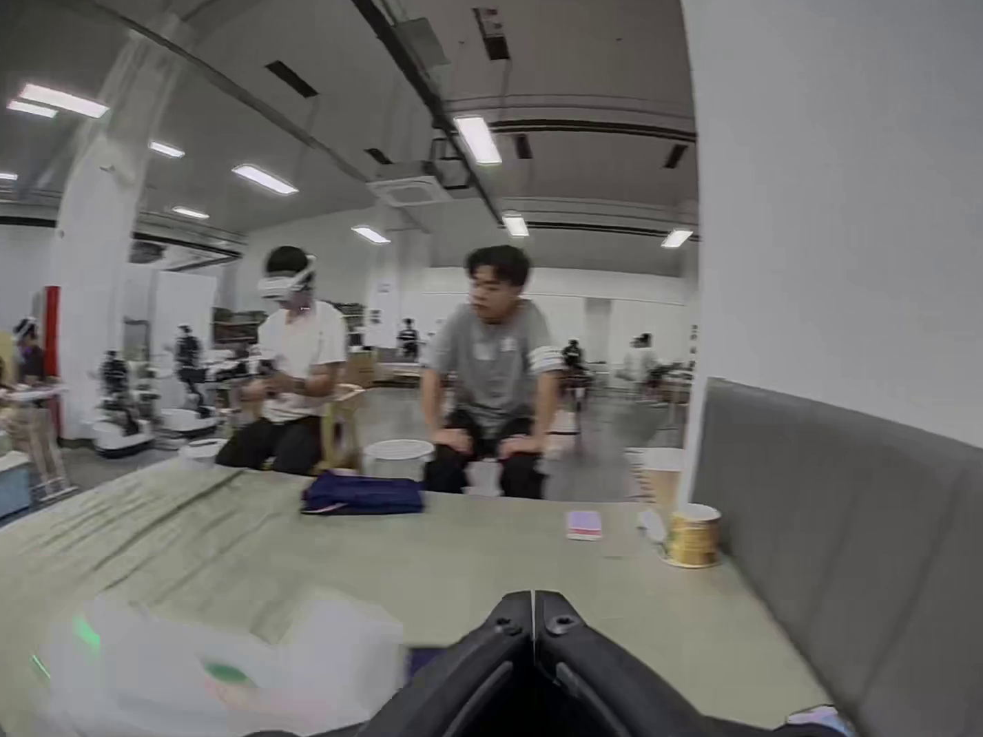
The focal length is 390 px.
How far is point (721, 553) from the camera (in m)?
0.802
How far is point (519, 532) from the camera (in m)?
0.898
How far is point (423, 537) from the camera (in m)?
0.828
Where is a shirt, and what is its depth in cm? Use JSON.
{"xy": [496, 363], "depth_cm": 143.5}
